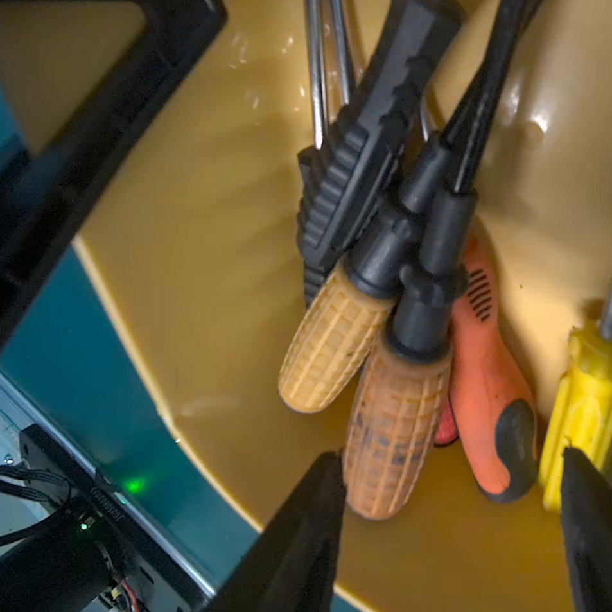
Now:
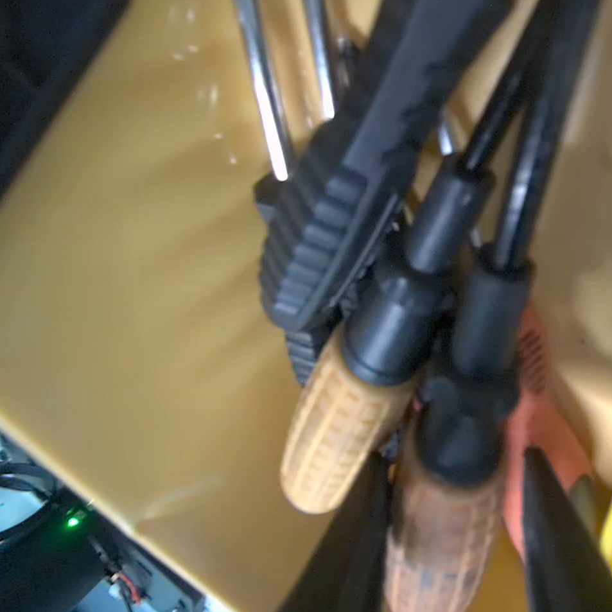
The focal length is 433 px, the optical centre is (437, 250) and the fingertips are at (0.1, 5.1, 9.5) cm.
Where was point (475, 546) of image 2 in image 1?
[424, 420]
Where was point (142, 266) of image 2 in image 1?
[207, 209]
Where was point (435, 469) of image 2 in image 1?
[398, 349]
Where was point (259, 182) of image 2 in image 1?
[302, 151]
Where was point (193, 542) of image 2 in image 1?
[216, 445]
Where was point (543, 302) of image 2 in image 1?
[496, 250]
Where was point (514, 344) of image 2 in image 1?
[462, 254]
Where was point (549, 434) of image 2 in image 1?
[494, 356]
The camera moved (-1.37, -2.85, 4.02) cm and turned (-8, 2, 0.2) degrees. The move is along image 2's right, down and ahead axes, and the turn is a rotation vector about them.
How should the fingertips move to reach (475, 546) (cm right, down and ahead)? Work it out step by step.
In image 1: (424, 420)
Lens distortion: small
Corrected for the turn = (424, 420) rotated by (8, -2, -0.2) degrees = (410, 354)
Shift in y = 354 - 546 = -192 px
Pixels from centre = 354 - 250 = 104 px
Depth = (focal length * move down - pixels from centre * move ahead) / shift = (433 * (-2.85) - 104 * 4.02) / (-192) = (-1234.05 - 418.08) / (-192) = -1652.13 / (-192) = 8.6 cm
Right of the camera ≈ 0.8 cm
Down from the camera ≈ 5.5 cm
From the fingertips = (right, down, depth) - fingertips = (0.8, 5.5, 8.6) - (0.1, 5.1, 9.5) = (0.7, 0.4, -0.9) cm
Would closing now pinch that exact spot? yes
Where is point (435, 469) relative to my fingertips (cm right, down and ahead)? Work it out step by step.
In image 1: (398, 349)
Lens distortion: small
Corrected for the turn = (398, 349) rotated by (8, -2, -0.2) degrees = (384, 287)
Shift in y = 287 - 469 = -182 px
Pixels from centre = 287 - 250 = 37 px
Depth = (focal length * move down - pixels from centre * move ahead) / shift = (433 * (-2.85) - 37 * 4.02) / (-182) = (-1234.05 - 148.74) / (-182) = -1382.79 / (-182) = 7.6 cm
Right of the camera ≈ 0.0 cm
Down from the camera ≈ 3.6 cm
From the fingertips = (right, down, depth) - fingertips = (0.0, 3.6, 7.6) - (0.1, 5.1, 9.5) = (-0.1, -1.5, -1.9) cm
Would closing now pinch that exact spot? no
